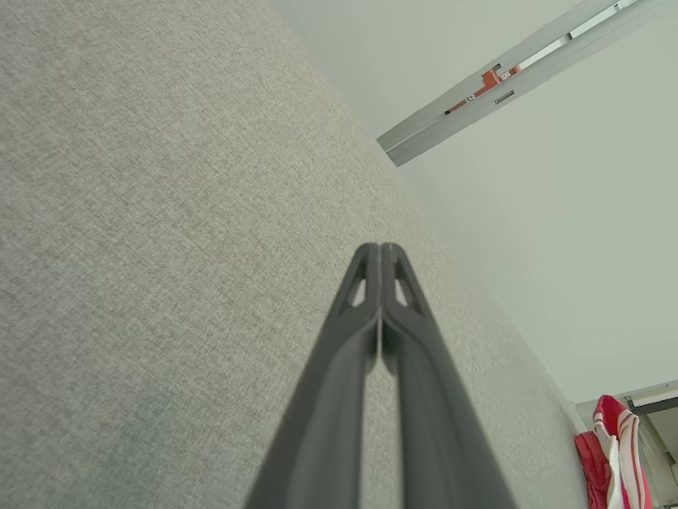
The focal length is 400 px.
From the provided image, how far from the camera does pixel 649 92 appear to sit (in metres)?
0.577

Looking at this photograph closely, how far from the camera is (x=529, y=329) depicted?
0.967 m

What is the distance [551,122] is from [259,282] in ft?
2.152

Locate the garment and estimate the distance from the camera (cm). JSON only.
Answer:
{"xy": [615, 476], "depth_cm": 46.0}

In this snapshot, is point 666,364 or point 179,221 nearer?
point 179,221

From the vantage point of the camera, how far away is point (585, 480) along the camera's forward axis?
1.617 feet

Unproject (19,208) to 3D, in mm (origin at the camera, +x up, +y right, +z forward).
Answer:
(17, -114, 144)

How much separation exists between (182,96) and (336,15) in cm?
51.8

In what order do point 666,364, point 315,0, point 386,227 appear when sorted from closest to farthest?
point 386,227
point 315,0
point 666,364

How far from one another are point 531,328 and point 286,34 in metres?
0.897

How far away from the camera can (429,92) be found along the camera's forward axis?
669 millimetres

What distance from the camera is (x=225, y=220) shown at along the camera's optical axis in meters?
0.210

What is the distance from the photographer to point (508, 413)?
14.86 inches

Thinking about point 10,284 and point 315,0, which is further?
point 315,0

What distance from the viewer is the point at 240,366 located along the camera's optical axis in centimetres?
18.6

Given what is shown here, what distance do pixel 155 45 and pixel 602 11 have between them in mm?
625

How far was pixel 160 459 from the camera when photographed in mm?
150

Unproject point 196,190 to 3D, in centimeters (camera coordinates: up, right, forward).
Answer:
(3.3, -7.1, 20.3)
